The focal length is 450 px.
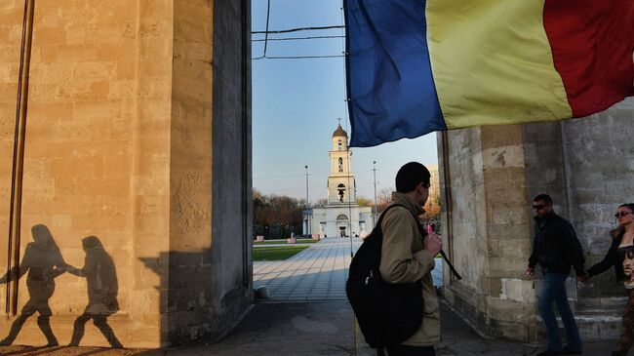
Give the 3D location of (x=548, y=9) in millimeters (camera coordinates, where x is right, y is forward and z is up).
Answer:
(2046, 3934, 1491)

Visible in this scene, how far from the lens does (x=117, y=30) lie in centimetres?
709

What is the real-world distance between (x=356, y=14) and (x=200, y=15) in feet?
12.5

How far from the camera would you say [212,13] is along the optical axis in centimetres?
719

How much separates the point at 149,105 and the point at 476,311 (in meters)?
6.12

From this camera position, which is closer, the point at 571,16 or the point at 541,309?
the point at 571,16

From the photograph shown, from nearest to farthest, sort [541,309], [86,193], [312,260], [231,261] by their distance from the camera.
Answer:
[541,309], [86,193], [231,261], [312,260]

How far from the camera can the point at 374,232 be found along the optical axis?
2.86 meters

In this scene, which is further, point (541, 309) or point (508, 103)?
point (541, 309)

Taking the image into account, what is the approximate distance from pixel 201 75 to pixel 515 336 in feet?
20.0

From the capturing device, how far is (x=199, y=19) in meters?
7.09

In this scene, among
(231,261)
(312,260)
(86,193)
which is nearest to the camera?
(86,193)

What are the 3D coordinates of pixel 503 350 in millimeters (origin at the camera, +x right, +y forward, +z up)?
(2520, 6008, -2329)

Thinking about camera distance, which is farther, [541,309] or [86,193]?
[86,193]

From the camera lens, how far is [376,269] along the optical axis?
270 cm

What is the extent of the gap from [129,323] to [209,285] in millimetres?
1228

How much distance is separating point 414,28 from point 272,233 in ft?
241

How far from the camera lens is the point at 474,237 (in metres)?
7.44

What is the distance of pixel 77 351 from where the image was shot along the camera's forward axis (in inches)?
245

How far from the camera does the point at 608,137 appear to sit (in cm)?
663

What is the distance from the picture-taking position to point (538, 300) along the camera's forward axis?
18.8 ft

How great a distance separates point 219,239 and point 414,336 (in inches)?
196

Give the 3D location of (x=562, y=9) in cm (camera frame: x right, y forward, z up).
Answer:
(217, 394, 149)
